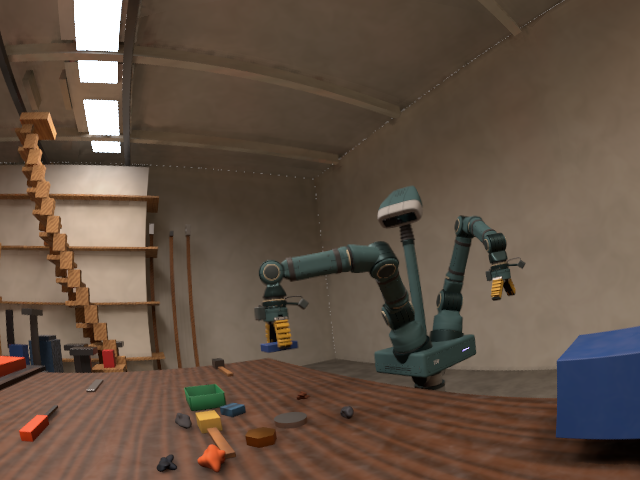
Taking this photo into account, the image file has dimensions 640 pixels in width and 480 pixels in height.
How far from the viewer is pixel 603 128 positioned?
7.117 feet

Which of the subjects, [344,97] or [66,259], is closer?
[66,259]

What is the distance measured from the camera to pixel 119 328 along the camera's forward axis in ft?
12.353

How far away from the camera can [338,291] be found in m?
6.390

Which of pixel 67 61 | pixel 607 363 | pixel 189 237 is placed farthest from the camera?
pixel 189 237

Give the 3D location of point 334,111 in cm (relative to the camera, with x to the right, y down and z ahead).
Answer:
(23.0, -203.4, 469.0)

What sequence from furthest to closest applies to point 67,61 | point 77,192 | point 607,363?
point 77,192
point 67,61
point 607,363

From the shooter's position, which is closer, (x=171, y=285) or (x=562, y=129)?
(x=562, y=129)

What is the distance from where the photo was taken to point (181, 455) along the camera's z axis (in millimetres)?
555

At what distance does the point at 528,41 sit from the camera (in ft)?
9.047

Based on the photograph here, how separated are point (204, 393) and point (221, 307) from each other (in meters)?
4.678

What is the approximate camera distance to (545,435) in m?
0.408

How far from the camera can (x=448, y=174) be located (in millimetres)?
4074

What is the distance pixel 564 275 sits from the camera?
2.657m

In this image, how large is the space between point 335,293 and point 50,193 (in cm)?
566.1

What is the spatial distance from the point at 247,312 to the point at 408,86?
479.9 centimetres

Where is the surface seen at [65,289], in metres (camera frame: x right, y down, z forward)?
(-3.159, 0.614, 2.972)

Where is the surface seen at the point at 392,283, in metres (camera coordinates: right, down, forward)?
(0.237, 0.142, 1.004)

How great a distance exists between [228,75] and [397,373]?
151.82 inches

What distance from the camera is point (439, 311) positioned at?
54.50 inches

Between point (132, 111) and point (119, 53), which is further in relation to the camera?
point (132, 111)

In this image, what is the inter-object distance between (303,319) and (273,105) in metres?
4.128

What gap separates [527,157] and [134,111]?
17.285 feet
